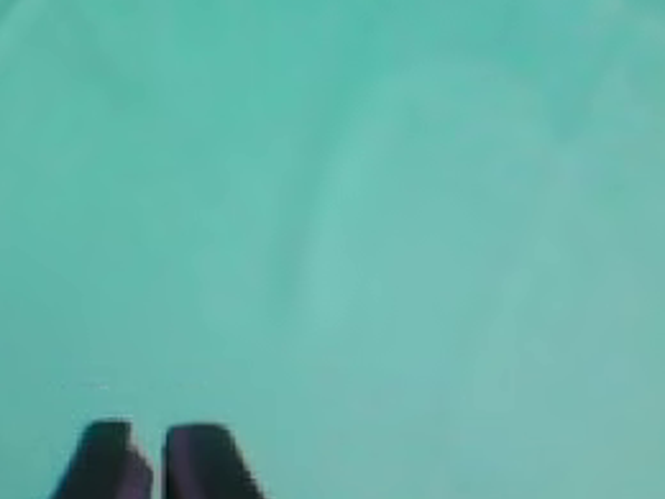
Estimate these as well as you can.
the spot at pixel <451, 267> depth (from camera) = 52 cm
the spot at pixel <617, 185> depth (from camera) = 55 cm
the spot at pixel <152, 111> depth (from camera) = 51 cm
